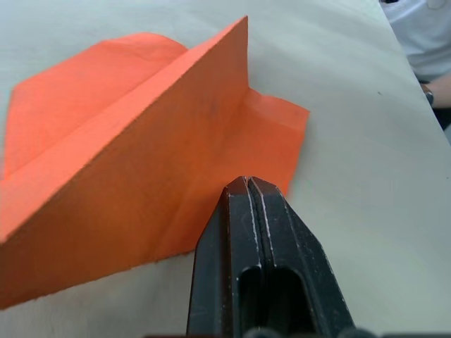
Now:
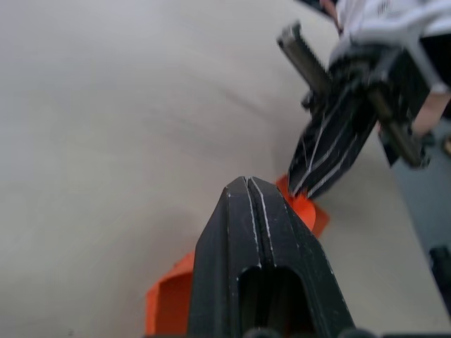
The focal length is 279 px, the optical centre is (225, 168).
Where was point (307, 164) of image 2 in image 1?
moved
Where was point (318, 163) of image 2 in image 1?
moved
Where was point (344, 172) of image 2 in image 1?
moved
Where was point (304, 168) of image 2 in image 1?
moved
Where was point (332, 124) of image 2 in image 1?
moved
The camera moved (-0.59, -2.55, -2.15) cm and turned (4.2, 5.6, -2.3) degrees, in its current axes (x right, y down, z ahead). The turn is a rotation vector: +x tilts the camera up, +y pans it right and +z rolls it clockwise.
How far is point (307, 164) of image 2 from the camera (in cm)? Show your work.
In image 1: it moved, so can't triangulate
Estimated depth ~ 15.9 cm
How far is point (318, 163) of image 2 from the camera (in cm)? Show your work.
In image 1: it moved, so can't triangulate
Estimated depth ~ 15.6 cm
